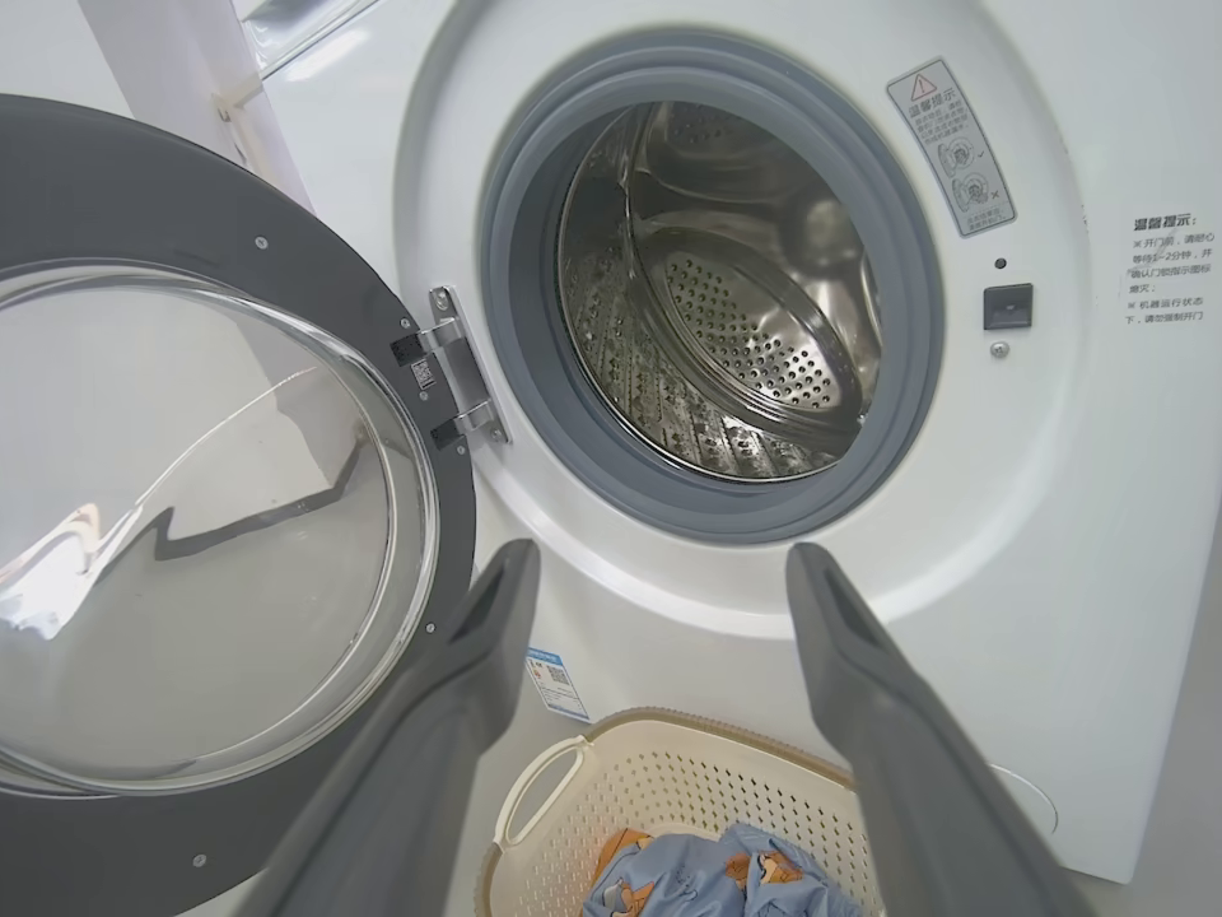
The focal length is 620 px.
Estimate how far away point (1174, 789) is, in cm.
48.8
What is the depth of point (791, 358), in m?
0.689
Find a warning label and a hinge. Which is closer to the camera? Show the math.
Warning label: at (950, 147), depth ~ 27.8 cm
Hinge: at (460, 382), depth ~ 50.4 cm
Compare the depths: 27.8 < 50.4
Closer: warning label
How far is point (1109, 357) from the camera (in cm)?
27.2
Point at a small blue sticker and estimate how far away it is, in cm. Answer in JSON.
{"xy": [555, 682], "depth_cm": 67.7}
